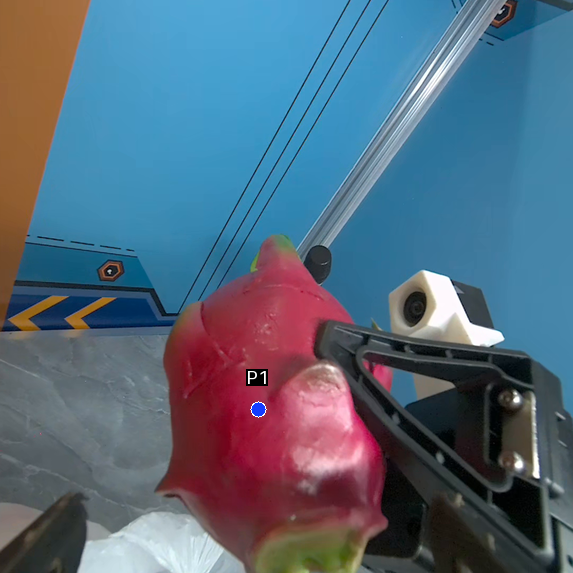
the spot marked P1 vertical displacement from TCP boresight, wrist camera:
2cm up
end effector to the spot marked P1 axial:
2cm
